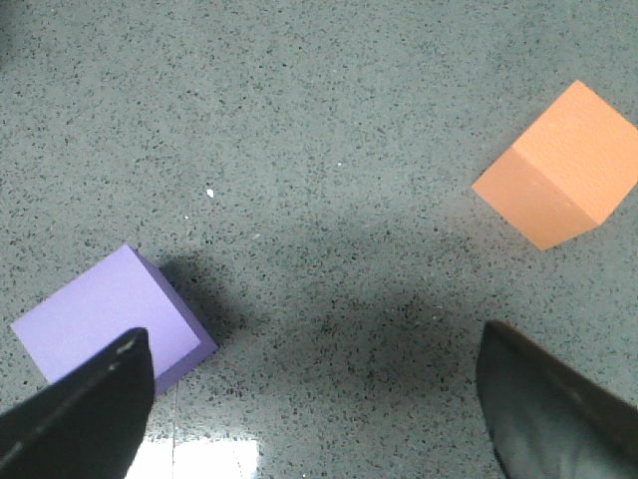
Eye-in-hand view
How far is pixel 107,270 from me, looking through this camera (cm)? 23.0 cm
Which one's nearer, pixel 618,165 or the purple cube @ 112,315? The purple cube @ 112,315
Estimate the camera's range to the orange cube @ 563,165. Measure in cm. 26.0 cm
Can you tell how far pixel 263,88 is from the camera (cm)? 32.8 cm
Find the distance between pixel 231,339 and the camera. Measure in cm. 28.4 cm
For the log: distance between the orange cube @ 563,165 and the purple cube @ 112,315 (cm)? 23.7 cm
